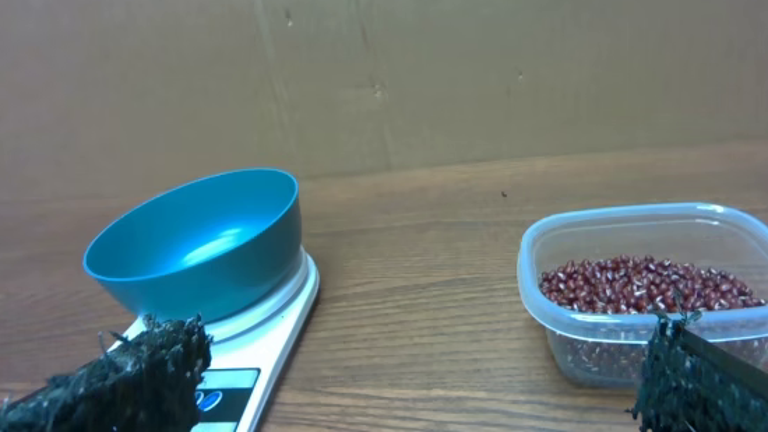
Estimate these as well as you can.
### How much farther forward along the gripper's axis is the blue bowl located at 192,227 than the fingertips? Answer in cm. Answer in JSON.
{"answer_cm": 30.3}

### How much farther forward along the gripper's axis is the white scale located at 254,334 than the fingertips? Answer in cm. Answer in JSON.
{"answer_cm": 19.3}

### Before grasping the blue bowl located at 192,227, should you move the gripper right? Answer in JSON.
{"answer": false}

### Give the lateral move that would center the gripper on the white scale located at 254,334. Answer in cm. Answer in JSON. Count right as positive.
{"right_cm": -13.5}

